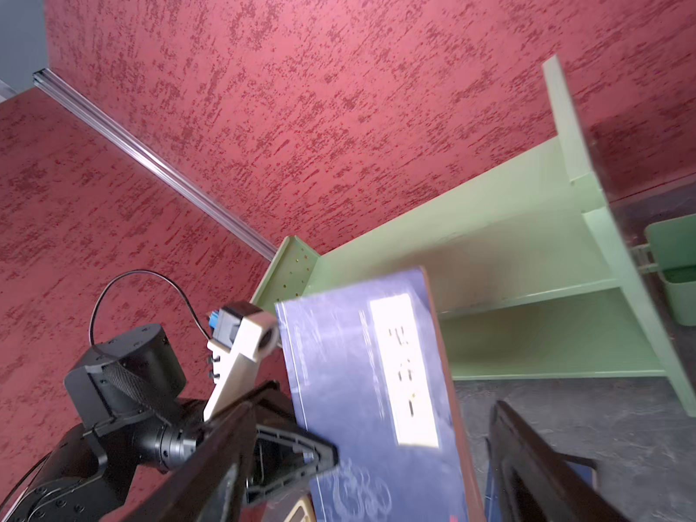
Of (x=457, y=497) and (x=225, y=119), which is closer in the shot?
(x=457, y=497)

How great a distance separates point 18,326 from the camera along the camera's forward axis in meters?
0.610

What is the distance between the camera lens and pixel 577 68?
15.74 inches

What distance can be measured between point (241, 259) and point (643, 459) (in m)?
0.934

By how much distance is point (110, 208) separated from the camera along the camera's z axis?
29.49 inches

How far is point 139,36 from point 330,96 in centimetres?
39.0

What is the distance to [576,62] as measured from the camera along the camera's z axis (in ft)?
1.300

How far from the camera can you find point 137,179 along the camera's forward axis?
0.804 meters

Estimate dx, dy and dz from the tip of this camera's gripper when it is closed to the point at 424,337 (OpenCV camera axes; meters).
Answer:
(0.046, 0.000, 0.099)

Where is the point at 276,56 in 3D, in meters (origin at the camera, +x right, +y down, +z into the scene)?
(-0.126, -0.344, 0.529)

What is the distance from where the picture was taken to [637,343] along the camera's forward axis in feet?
0.939

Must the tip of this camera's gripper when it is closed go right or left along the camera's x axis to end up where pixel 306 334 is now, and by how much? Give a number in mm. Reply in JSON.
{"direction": "left", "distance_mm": 37}

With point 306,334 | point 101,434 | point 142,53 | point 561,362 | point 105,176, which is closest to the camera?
point 306,334

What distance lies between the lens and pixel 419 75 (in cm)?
47.4

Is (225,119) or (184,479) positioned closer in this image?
(184,479)

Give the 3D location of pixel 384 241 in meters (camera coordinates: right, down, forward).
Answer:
(0.062, -0.031, 0.476)

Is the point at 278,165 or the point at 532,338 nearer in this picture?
the point at 532,338

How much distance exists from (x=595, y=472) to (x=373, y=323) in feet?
1.239

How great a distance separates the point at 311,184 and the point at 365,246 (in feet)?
0.988

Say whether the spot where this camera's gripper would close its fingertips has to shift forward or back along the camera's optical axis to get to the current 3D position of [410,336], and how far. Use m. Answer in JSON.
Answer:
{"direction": "forward", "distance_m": 0.102}

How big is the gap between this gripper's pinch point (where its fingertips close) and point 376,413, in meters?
0.130

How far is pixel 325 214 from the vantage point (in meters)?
0.816

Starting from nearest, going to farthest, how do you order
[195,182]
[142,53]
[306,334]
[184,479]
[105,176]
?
[184,479]
[306,334]
[142,53]
[105,176]
[195,182]

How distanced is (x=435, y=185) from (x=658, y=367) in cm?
45.5

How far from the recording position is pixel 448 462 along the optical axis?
0.188 metres

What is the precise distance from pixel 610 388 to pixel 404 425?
36.7 cm

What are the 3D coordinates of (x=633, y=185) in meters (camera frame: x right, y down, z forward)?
(0.521, -0.129, 0.496)
